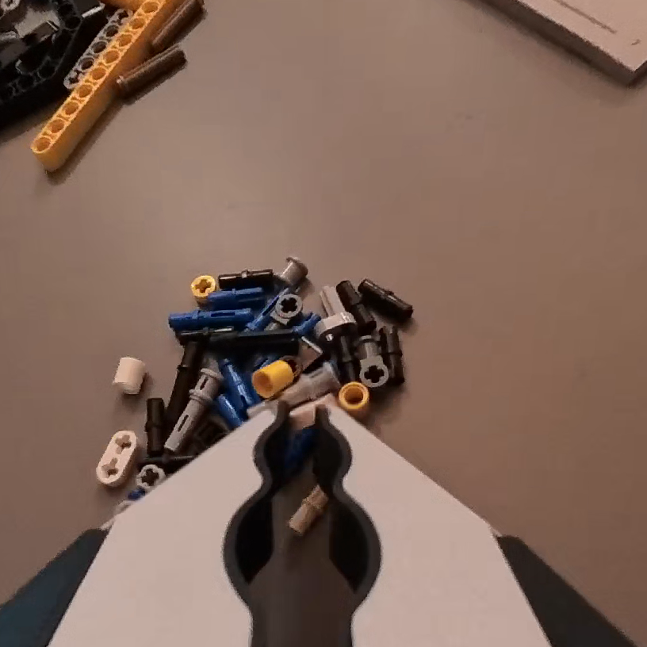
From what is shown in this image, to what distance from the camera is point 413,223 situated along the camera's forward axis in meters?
0.20

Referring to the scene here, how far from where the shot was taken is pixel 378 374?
0.17 meters

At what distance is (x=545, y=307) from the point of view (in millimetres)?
175

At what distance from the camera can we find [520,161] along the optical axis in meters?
0.20

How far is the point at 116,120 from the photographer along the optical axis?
23.5 cm

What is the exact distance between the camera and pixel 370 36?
238 mm

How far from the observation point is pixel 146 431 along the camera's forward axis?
0.17 m
